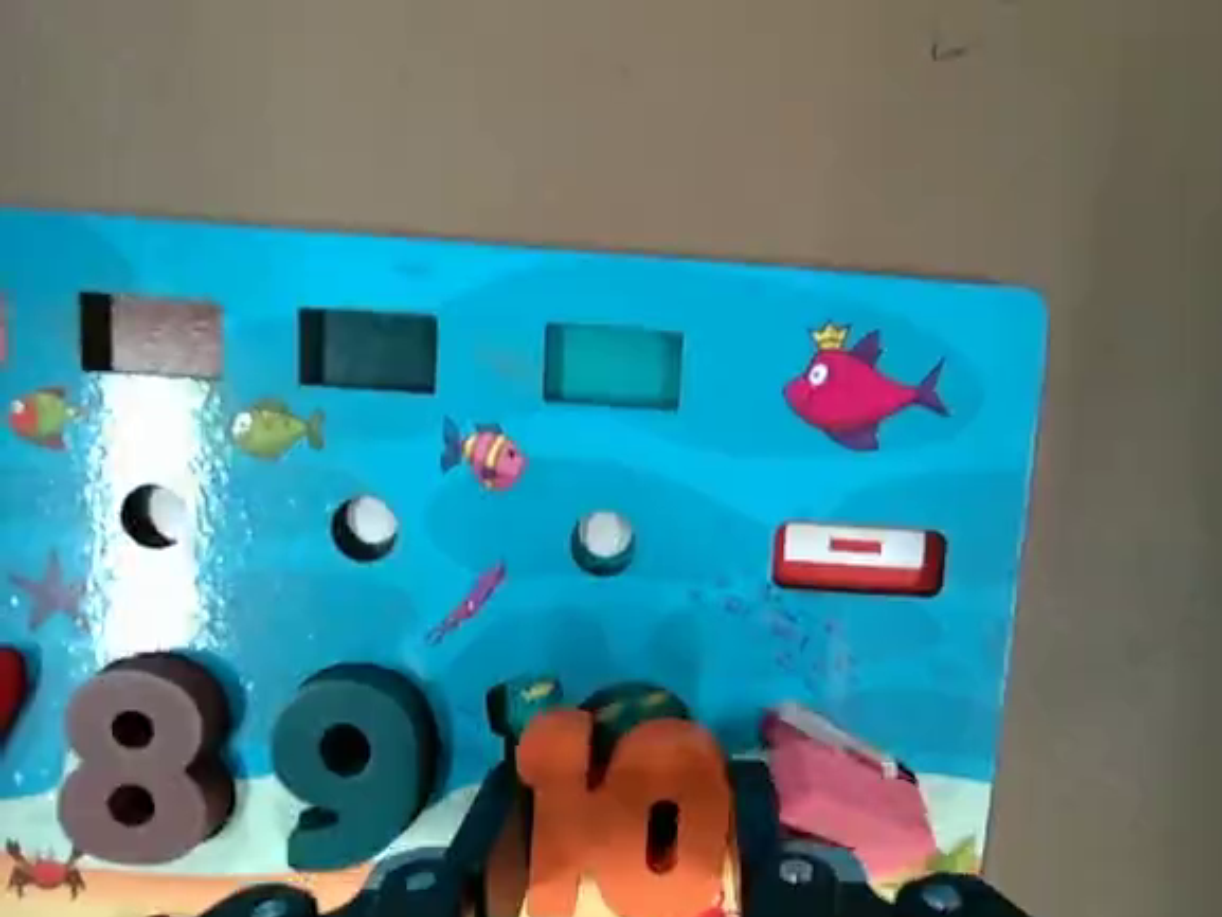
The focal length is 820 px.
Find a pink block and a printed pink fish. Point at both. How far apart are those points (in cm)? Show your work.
Pink block: at (835, 795), depth ≈ 15.7 cm
Printed pink fish: at (488, 450), depth ≈ 15.4 cm
Gap across the image ≈ 9.3 cm
Depth gap = 15.7 - 15.4 = 0.3 cm
Straight-line distance = √(gap across the image² + depth gap²) = √(9.3² + 0.3²) = 9.3 cm
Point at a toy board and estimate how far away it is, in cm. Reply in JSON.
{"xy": [331, 481], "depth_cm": 15.3}
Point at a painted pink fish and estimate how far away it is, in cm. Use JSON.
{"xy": [839, 397], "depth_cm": 15.6}
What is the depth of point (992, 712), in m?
0.165
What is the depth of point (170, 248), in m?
0.147
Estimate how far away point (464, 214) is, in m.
0.151
